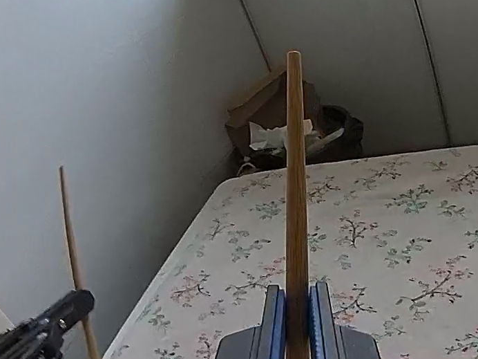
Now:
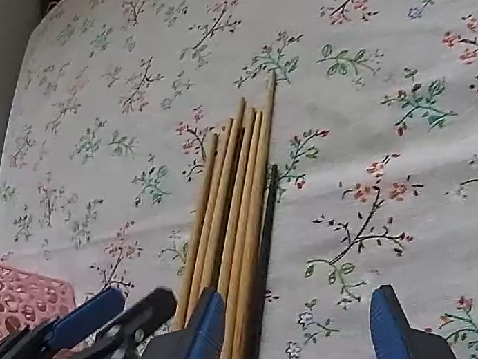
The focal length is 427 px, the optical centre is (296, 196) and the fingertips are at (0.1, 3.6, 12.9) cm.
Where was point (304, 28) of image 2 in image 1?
out of view
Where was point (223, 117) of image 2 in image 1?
out of view
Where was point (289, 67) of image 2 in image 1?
out of view
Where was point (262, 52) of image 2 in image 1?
[475, 332]
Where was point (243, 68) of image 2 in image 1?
[455, 339]
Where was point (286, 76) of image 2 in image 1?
out of view
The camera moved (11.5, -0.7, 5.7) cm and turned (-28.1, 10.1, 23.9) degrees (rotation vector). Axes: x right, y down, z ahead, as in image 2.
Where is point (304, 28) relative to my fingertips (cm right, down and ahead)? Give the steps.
Same point in image 1: out of view, so can't triangulate
Estimated depth ≈ 28.2 cm
Right of the camera ≈ 0.5 cm
Down from the camera ≈ -11.7 cm
Offset = (right, down, depth) - fingertips = (0.5, -11.7, 28.2) - (0.1, 3.6, 12.9) = (0.4, -15.3, 15.3) cm
Is that point where the fingertips would close? no
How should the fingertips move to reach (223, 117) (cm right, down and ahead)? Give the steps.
Same point in image 1: out of view, so can't triangulate
Estimated depth ≈ 29.4 cm
Right of the camera ≈ -5.2 cm
Down from the camera ≈ -5.5 cm
Offset = (right, down, depth) - fingertips = (-5.2, -5.5, 29.4) - (0.1, 3.6, 12.9) = (-5.3, -9.1, 16.5) cm
Is that point where the fingertips would close? no
